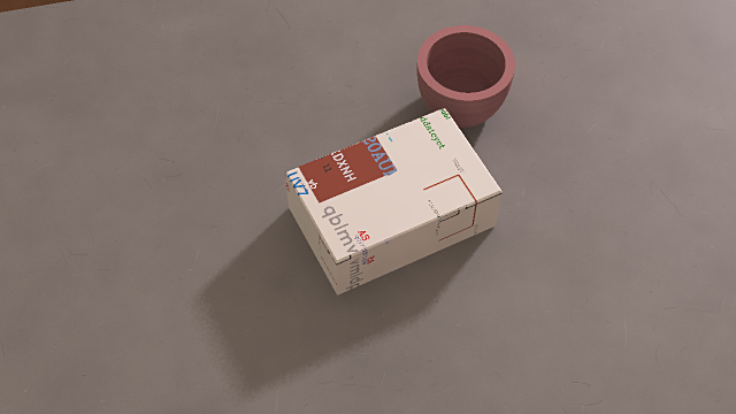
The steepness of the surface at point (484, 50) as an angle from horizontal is 86°.
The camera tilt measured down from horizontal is 57°.
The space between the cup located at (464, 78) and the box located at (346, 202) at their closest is 0.4 centimetres.
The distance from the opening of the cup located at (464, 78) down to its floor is 2.9 centimetres.
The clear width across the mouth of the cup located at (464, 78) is 4.1 centimetres.
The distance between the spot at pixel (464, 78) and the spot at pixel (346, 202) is 11.9 centimetres.
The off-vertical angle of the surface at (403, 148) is 90°.
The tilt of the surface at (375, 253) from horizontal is 90°.
